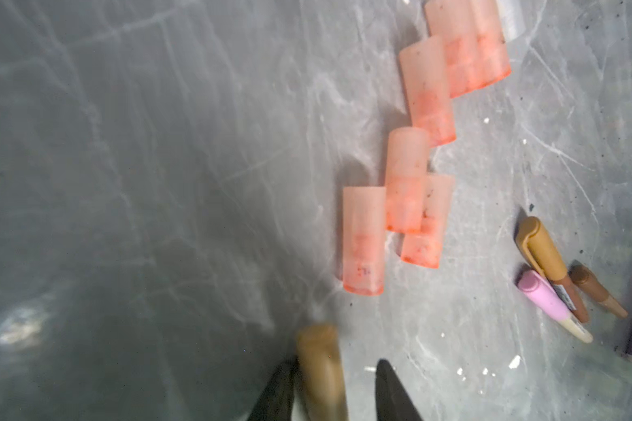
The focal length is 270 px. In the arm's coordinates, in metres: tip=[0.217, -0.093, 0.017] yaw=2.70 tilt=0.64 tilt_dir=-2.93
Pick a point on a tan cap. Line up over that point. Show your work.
Tan cap: pixel (320, 355)
Going straight down, the gripper lands at: (333, 379)
Error right in the picture ≈ -0.008 m
Error up in the picture ≈ 0.013 m
Picture right, in the arm's axes = (cos(yaw), sin(yaw)) = (cos(2.70), sin(2.70)) = (-0.904, 0.427)
Picture up, in the arm's axes = (-sin(yaw), cos(yaw)) = (-0.427, -0.904)
Move = error right · picture right + error up · picture up = -0.008 · (-0.904, 0.427) + 0.013 · (-0.427, -0.904) = (0.002, -0.015) m
Target = tip + move = (0.217, -0.093) + (0.002, -0.015) = (0.219, -0.108) m
Distance to move = √(0.002² + (-0.015)²) = 0.015 m
Lined up to begin with (within 0.02 m)? 0.015 < 0.02, so yes
